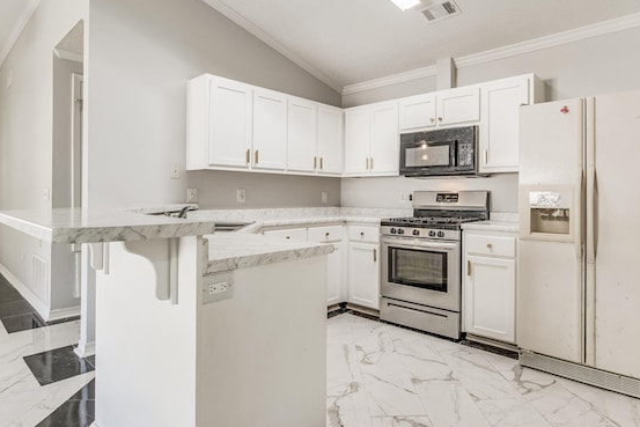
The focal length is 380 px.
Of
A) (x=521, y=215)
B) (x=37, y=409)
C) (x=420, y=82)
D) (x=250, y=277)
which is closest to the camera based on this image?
(x=250, y=277)

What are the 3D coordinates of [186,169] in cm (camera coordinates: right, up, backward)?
(-114, 38, -334)

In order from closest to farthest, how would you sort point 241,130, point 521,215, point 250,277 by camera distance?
point 250,277, point 521,215, point 241,130

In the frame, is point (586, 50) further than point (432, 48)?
No

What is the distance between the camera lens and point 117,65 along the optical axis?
2.89 m

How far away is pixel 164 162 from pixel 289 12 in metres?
1.73

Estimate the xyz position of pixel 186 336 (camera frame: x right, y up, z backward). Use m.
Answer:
(-0.41, -0.38, -1.22)

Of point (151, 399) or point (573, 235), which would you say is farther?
point (573, 235)

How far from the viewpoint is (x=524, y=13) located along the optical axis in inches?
115

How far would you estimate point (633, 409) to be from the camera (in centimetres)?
206

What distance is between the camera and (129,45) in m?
2.96

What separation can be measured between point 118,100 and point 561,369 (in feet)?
11.9

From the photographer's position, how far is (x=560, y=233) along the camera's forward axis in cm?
246

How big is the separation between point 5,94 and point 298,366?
6.29m

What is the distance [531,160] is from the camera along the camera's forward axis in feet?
8.35

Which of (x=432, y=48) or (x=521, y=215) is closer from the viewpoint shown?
(x=521, y=215)

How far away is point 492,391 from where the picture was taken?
225 centimetres

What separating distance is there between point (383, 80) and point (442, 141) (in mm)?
1302

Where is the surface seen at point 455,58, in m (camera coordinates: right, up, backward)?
(1.34, 1.53, -3.67)

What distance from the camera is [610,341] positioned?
7.42 ft

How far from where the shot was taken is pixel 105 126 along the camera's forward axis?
2833 millimetres

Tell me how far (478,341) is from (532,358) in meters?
0.48

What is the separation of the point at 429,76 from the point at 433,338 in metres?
2.60
